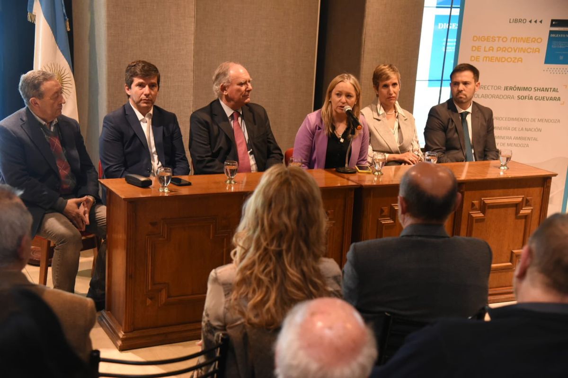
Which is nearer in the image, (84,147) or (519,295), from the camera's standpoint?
(519,295)

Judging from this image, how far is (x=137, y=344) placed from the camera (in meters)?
3.34

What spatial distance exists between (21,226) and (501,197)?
319 cm

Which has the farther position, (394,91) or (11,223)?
(394,91)

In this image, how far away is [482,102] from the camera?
6.07m

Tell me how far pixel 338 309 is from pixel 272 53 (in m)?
4.91

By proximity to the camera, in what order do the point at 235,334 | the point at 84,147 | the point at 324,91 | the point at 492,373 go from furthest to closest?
the point at 324,91 → the point at 84,147 → the point at 235,334 → the point at 492,373

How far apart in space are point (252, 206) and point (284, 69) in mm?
4106

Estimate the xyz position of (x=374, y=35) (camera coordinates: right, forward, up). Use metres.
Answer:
(0.83, 5.78, 1.42)

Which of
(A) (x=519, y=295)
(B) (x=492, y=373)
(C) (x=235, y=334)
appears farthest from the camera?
(C) (x=235, y=334)

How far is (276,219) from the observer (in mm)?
1959

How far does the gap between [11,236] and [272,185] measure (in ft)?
2.55

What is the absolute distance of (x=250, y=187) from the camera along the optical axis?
11.4 ft

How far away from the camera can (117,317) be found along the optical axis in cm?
344

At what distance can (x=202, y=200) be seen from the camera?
10.9 ft

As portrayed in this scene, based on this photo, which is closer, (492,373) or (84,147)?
(492,373)

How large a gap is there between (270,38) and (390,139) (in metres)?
1.82

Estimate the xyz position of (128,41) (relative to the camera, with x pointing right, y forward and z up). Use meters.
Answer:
(-1.19, 4.78, 1.13)

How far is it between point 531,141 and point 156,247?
13.9 feet

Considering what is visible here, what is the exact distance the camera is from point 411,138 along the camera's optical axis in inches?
187

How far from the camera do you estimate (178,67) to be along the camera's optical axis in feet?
16.5

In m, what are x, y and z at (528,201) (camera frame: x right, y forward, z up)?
(1.64, 4.20, -0.08)

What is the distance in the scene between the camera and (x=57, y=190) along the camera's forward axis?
3.87 meters
